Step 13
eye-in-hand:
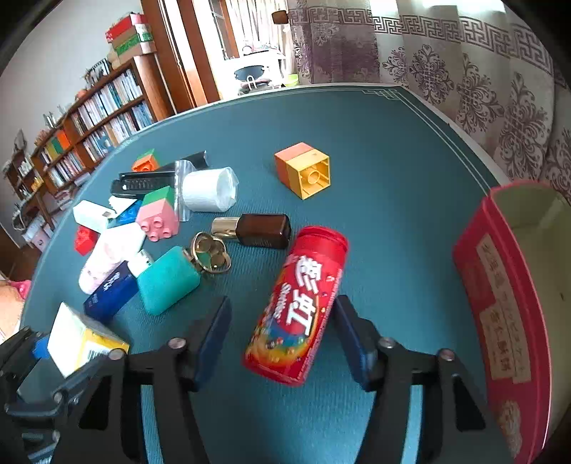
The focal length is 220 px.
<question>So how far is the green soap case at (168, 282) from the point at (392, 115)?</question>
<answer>approx. 37cm</answer>
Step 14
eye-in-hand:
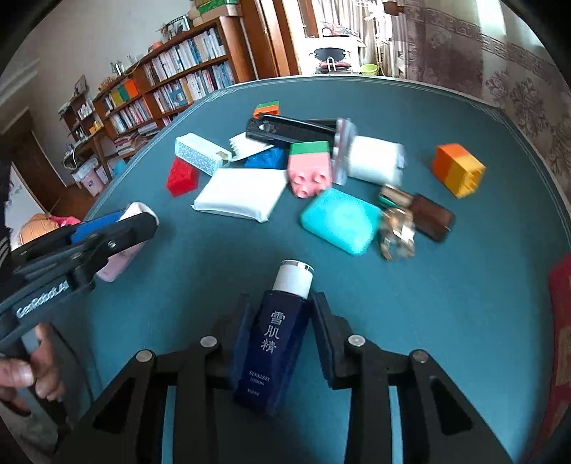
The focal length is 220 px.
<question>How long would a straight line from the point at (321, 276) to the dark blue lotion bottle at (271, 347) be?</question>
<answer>approx. 6cm</answer>
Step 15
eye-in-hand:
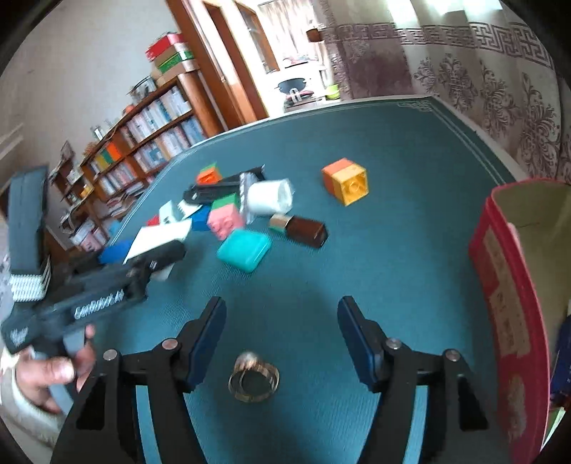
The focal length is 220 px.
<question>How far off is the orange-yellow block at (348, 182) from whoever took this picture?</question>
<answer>approx. 21cm</answer>
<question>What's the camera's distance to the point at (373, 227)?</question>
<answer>approx. 19cm</answer>
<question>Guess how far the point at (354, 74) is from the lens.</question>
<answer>approx. 42cm</answer>
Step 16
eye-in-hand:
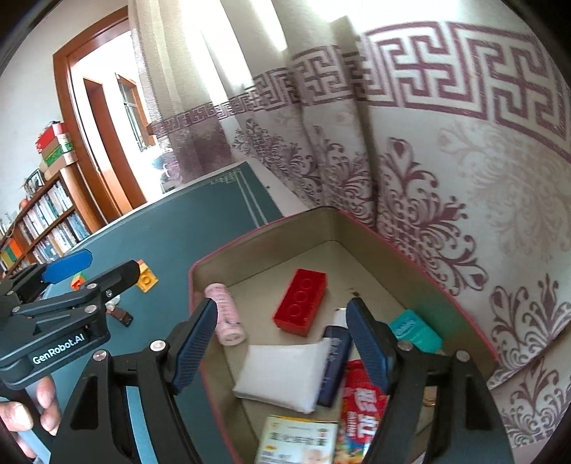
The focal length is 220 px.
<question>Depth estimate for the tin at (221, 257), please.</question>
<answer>approx. 23cm</answer>
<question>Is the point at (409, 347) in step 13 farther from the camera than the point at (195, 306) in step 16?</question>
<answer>no</answer>
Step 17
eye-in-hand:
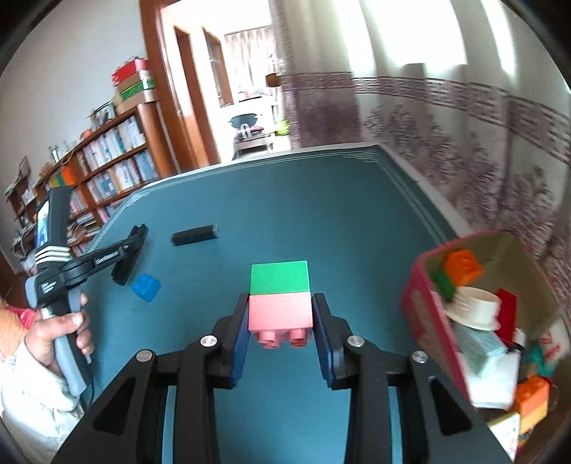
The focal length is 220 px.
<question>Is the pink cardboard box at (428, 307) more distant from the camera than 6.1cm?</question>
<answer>yes</answer>
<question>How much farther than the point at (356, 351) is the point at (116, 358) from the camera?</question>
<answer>approx. 12cm</answer>
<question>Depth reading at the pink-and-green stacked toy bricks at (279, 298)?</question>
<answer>approx. 10cm</answer>
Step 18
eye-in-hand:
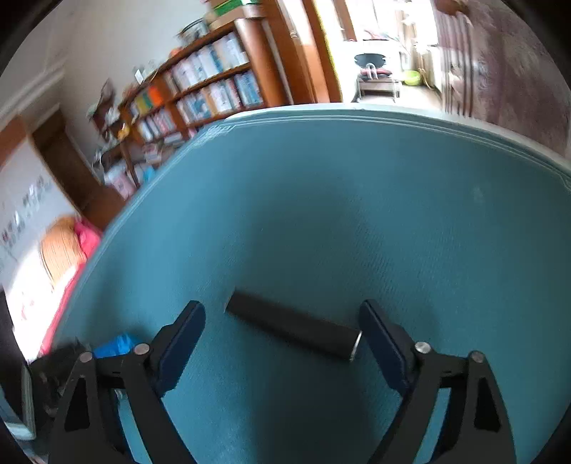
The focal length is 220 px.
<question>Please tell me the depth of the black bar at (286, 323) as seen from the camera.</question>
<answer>approx. 11cm</answer>
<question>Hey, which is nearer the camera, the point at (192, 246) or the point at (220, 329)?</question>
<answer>the point at (220, 329)</answer>
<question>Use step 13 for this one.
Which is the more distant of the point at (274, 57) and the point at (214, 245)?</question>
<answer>the point at (274, 57)</answer>
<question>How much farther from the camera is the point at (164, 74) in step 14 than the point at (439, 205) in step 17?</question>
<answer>71cm</answer>
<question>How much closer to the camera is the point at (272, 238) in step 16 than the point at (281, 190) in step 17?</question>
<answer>16cm</answer>
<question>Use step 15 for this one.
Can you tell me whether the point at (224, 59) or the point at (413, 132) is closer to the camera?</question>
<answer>the point at (413, 132)</answer>
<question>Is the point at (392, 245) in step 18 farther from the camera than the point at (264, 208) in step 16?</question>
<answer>no</answer>
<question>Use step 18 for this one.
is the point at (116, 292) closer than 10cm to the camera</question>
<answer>no</answer>
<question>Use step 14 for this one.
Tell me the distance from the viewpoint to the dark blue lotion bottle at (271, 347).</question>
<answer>approx. 9cm</answer>
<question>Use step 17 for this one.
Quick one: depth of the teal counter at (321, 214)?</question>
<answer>approx. 33cm</answer>
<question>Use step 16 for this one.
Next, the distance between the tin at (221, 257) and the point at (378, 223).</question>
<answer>approx. 16cm</answer>
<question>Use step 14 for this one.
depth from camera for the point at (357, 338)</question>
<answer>approx. 8cm</answer>
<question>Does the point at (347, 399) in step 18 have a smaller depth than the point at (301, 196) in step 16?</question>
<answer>yes</answer>
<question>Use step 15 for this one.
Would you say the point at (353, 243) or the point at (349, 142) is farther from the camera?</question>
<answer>the point at (349, 142)</answer>
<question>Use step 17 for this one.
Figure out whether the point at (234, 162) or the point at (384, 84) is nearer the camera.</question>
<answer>the point at (384, 84)</answer>
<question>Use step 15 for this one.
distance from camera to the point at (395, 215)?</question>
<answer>approx. 19cm</answer>
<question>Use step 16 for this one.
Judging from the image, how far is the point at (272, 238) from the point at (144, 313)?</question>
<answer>approx. 21cm</answer>
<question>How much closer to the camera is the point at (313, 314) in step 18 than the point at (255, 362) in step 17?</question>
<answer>6cm</answer>
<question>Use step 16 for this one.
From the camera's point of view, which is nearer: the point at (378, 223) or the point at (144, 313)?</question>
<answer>the point at (378, 223)</answer>
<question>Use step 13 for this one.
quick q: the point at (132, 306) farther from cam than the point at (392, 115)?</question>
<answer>no</answer>
